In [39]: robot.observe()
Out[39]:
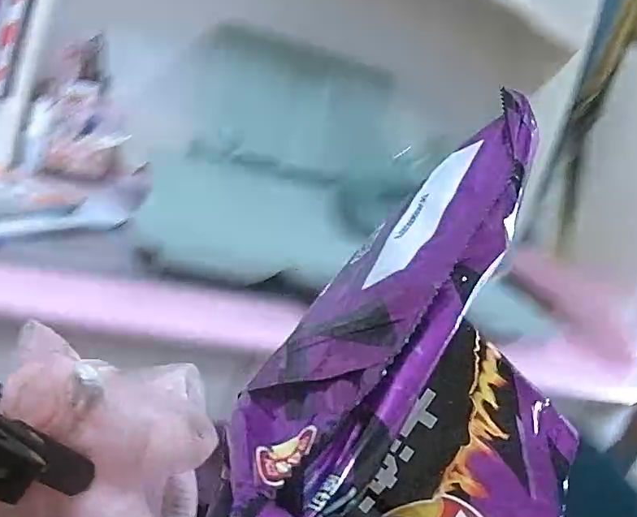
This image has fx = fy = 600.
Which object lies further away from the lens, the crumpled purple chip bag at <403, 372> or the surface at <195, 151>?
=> the surface at <195, 151>
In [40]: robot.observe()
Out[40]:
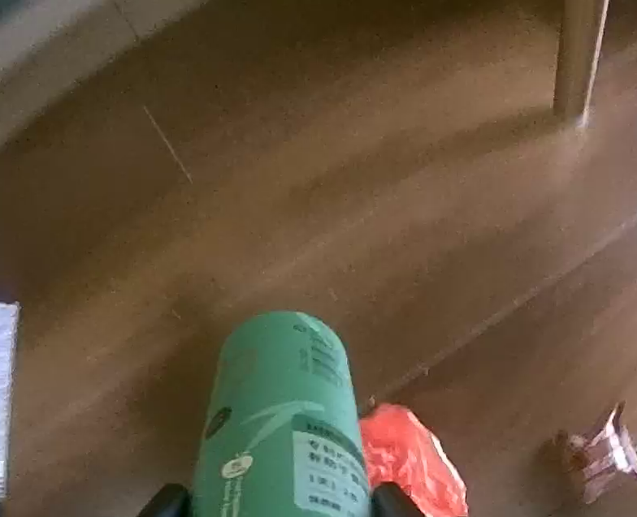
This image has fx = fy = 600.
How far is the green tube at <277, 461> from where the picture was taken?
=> 10.7 cm
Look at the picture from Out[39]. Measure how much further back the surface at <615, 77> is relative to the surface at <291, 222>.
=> 26.7 cm
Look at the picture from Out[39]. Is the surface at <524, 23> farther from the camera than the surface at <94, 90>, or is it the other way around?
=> the surface at <524, 23>
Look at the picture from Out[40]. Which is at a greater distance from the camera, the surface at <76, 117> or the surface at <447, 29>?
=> the surface at <76, 117>
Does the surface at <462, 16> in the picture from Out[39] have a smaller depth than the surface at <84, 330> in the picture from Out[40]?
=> no
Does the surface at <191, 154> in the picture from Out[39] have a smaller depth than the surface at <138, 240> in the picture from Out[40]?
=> no
